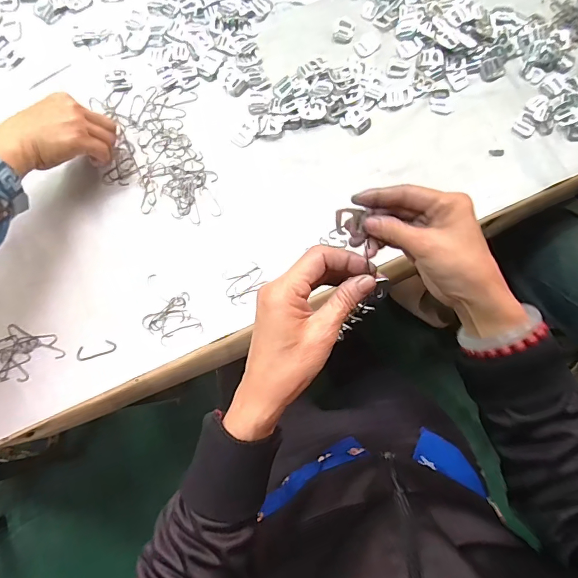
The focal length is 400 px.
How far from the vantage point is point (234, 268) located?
0.476 m

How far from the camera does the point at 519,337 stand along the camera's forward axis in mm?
311

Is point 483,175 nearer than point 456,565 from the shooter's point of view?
No

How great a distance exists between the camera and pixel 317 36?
1.808ft

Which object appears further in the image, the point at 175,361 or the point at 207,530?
the point at 175,361

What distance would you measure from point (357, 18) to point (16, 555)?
1501mm

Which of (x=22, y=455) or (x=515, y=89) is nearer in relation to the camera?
(x=515, y=89)

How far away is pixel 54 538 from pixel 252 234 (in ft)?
3.815

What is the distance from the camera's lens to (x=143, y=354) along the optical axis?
1.467ft

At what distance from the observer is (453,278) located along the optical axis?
30.6 centimetres

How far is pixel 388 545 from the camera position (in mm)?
263

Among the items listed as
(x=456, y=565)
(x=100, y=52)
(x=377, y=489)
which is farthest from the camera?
(x=100, y=52)

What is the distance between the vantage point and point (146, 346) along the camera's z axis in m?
0.449

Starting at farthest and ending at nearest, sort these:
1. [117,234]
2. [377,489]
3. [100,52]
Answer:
[100,52] → [117,234] → [377,489]

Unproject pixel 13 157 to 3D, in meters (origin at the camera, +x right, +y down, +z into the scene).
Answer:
(-0.273, -0.130, 0.398)

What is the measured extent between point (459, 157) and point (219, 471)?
0.461 metres

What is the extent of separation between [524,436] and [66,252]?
1.638ft

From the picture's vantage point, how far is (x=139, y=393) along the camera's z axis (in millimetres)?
444

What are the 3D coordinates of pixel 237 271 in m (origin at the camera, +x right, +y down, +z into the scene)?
(-0.060, -0.021, 0.474)

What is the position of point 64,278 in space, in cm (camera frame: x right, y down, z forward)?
(-26.1, -1.3, 46.7)

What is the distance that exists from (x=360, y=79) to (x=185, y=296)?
361 millimetres

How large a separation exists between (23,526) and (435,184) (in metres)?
1.361

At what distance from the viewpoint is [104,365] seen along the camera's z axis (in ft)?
1.453
